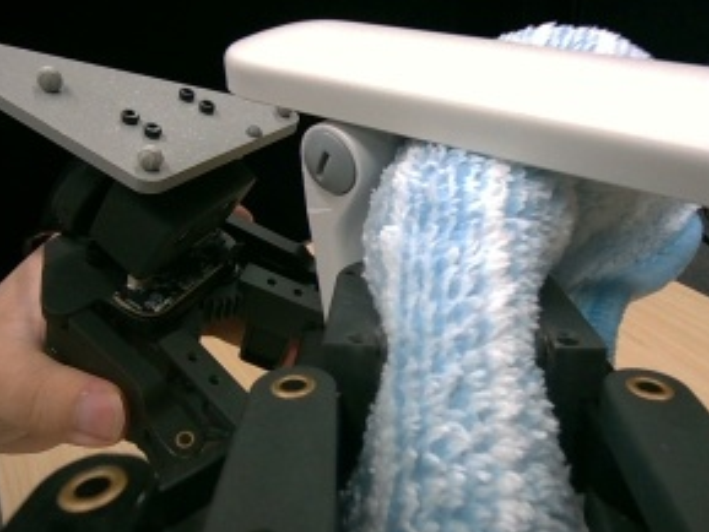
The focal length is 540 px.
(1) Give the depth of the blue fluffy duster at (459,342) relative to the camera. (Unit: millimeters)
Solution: About 72 mm from the camera.
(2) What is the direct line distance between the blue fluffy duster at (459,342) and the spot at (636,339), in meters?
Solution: roughly 0.468 m
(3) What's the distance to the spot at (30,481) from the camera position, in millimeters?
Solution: Roughly 393 mm.
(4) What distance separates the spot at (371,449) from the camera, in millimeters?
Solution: About 73 mm.
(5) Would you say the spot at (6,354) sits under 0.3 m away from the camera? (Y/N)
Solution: Y.
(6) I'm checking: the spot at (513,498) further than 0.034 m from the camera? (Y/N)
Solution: Y.
